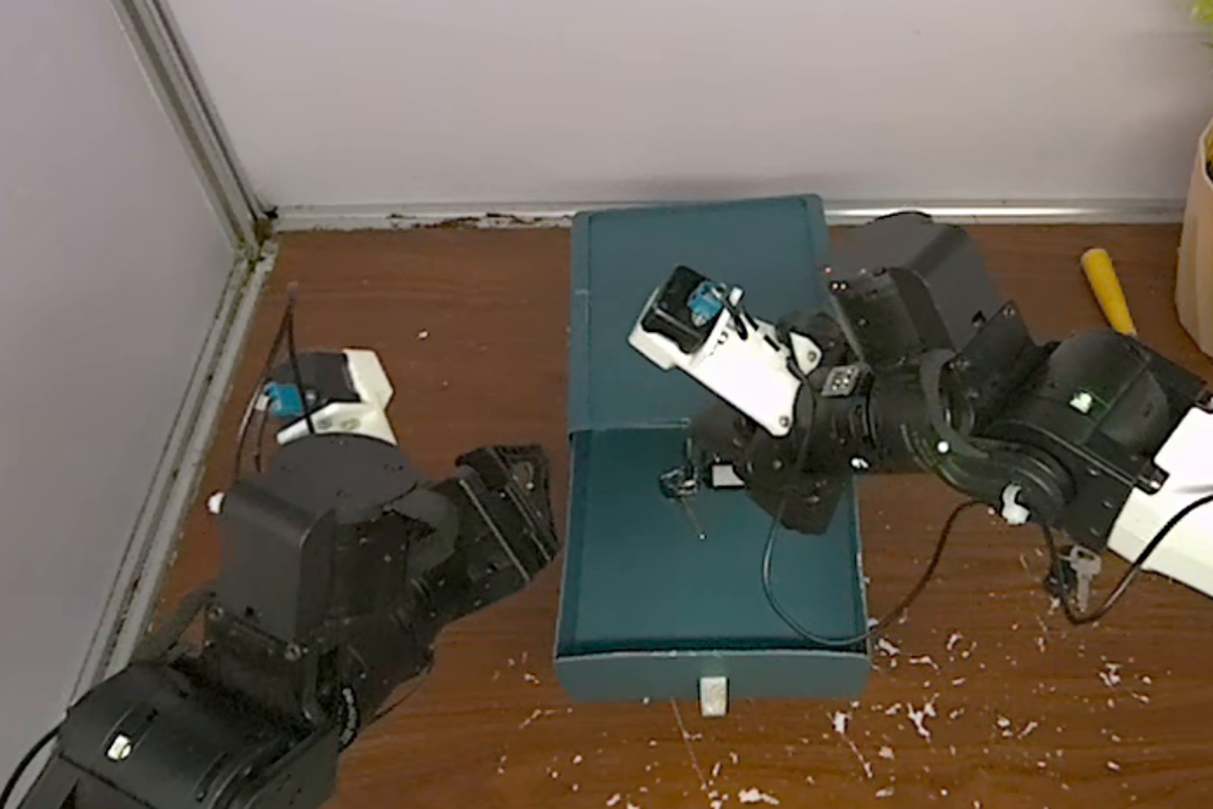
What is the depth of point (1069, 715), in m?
0.92
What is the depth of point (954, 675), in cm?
93.6
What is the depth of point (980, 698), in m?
0.92
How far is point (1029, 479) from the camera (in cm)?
50.3
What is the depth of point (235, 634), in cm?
48.0
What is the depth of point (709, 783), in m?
0.88
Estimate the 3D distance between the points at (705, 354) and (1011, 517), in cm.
17.4
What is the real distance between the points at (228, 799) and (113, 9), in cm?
82.1
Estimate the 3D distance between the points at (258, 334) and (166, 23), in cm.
28.7
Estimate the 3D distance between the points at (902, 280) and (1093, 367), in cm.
8.8
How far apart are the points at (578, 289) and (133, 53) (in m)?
0.50
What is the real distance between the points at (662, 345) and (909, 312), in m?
0.14
